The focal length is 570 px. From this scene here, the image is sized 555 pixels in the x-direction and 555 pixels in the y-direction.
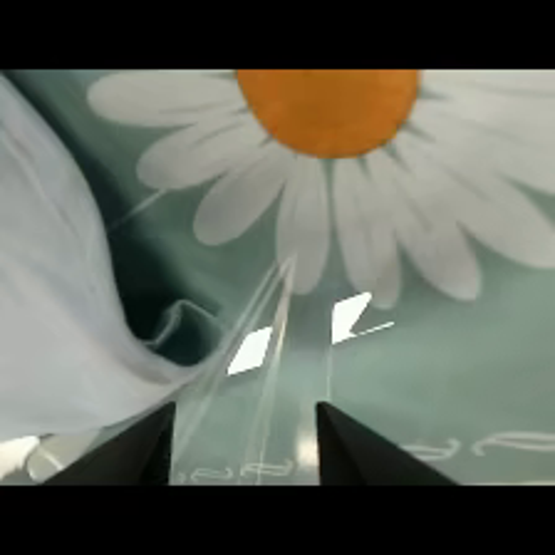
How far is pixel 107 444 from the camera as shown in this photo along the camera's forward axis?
15.4 centimetres

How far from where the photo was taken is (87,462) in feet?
0.465

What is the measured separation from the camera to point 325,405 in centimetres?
18.9

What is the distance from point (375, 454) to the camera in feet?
0.487

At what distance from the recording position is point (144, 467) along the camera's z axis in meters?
0.152

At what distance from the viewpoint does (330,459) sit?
176 millimetres

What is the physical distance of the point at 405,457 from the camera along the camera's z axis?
0.482 feet
